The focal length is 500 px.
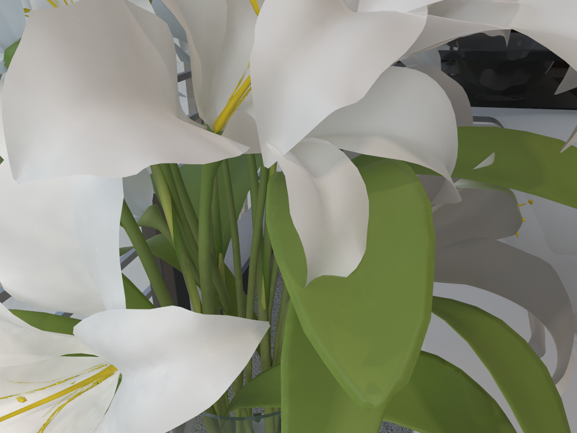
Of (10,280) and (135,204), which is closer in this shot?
(10,280)

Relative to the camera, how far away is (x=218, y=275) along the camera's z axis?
15.5 inches

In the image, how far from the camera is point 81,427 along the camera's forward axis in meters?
0.24

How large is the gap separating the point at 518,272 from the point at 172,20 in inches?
11.1

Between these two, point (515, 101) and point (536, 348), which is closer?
point (536, 348)

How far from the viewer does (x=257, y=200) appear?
0.34 meters

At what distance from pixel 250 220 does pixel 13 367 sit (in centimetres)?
331

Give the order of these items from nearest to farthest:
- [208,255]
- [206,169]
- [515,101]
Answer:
[206,169], [208,255], [515,101]

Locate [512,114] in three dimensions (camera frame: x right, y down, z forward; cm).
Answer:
(95, -41, 213)

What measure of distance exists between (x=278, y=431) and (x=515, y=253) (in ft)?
0.64

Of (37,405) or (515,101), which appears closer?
(37,405)

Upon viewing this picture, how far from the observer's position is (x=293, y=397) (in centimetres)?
20

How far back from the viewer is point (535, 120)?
208cm

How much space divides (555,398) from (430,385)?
0.22 feet

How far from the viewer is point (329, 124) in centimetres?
21

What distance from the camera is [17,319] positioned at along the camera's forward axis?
0.21m

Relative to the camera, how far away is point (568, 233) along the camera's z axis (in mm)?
2017

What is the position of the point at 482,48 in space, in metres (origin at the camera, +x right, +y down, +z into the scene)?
(1.25, -1.05, 3.23)

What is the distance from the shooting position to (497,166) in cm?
25

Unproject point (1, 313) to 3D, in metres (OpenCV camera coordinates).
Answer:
(-0.12, 0.04, 0.21)

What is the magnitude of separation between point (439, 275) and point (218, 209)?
0.17 meters

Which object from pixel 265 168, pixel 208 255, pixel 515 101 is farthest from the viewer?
pixel 515 101

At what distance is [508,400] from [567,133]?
2.14 metres
